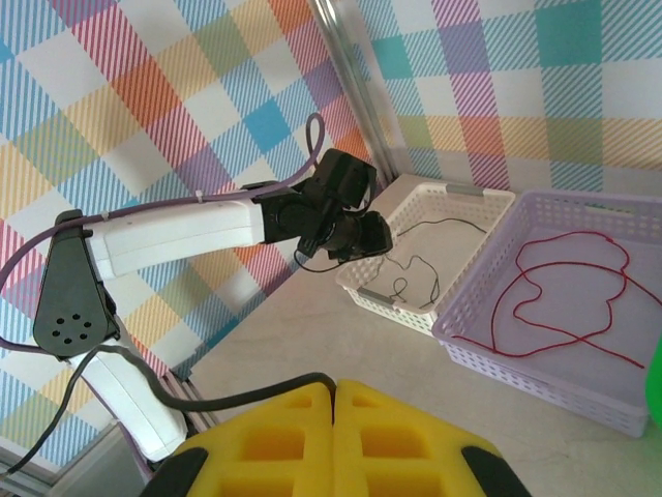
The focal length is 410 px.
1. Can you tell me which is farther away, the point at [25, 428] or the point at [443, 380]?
The point at [25, 428].
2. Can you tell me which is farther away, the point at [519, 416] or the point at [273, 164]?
The point at [273, 164].
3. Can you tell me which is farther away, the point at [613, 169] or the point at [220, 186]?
The point at [220, 186].
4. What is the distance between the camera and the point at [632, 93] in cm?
About 57.3 cm.
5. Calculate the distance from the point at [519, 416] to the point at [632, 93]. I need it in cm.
About 47.8 cm.
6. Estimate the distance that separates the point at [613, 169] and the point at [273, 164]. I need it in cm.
About 63.7 cm.
